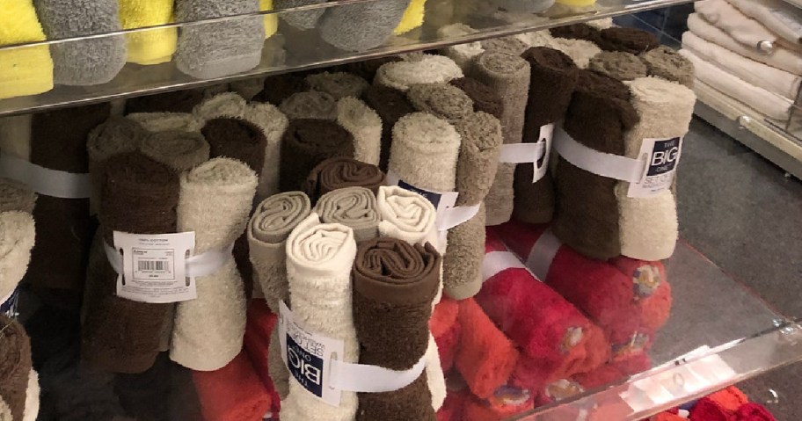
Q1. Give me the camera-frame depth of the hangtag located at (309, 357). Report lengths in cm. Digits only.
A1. 73.6

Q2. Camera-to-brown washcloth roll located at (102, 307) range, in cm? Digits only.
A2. 80.1

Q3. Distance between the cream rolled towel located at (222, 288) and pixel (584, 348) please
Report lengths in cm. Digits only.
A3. 32.4

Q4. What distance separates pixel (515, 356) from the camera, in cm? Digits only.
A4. 95.3

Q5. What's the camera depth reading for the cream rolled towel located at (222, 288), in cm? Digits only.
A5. 81.5

